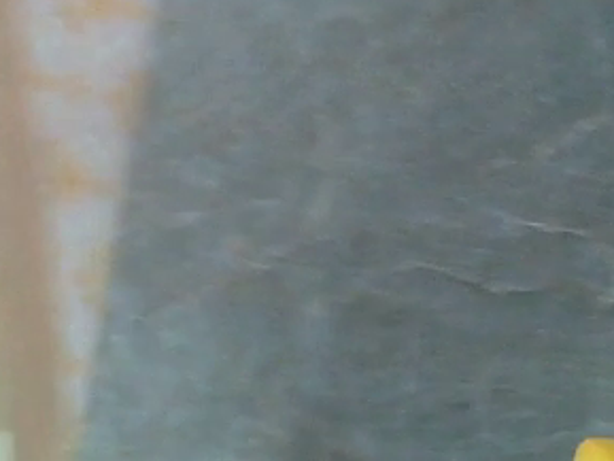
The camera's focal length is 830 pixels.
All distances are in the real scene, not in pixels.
Measured point to point, pixel [292, 120] and pixel [181, 251] are 12.7 cm apart.
Ranking pixel [304, 425] and pixel [459, 345] by depth, the farther comes out as pixel [304, 425].
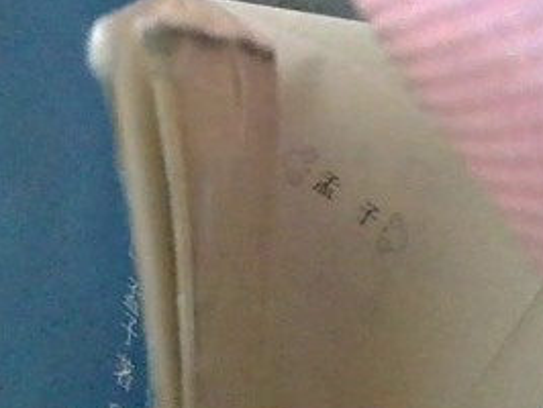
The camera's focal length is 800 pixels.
Measured point to point, pixel [41, 200] and pixel [303, 151] are 4.2 cm apart.
Ranking pixel [411, 288] and pixel [41, 200] by depth, the farther comes out as pixel [41, 200].
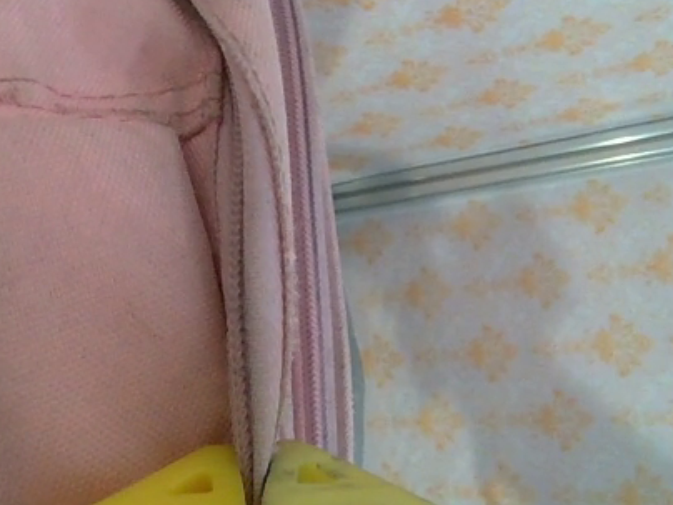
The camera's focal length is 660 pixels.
Measured point to point, pixel [495, 290] and pixel [462, 250] are 5.8 cm apart.
Ranking pixel [462, 250] and pixel [412, 80] by depth, the farther comes out as pixel [462, 250].
